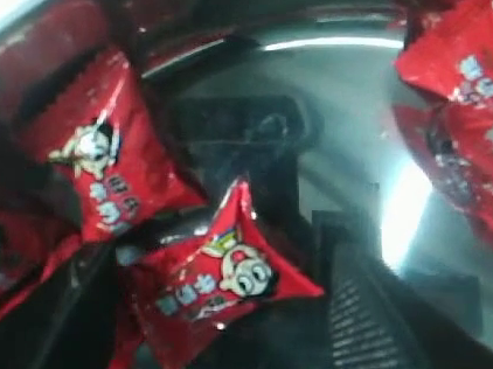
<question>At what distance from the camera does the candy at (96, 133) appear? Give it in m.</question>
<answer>0.114 meters</answer>
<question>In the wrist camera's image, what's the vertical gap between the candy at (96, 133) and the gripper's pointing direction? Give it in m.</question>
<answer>Up 0.031 meters</answer>
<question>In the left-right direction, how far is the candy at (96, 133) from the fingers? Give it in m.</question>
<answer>Left 0.026 meters</answer>
